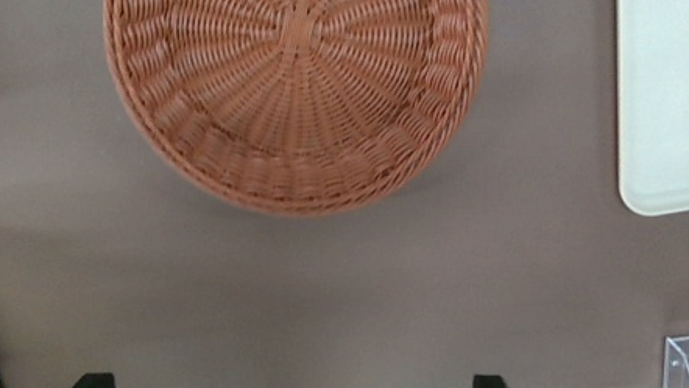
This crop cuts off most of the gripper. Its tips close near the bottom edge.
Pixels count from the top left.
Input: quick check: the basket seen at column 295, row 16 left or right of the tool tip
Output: left
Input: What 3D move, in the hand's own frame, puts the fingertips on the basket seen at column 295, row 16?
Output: left: 0.026 m, up: 0.138 m, forward: 0.366 m
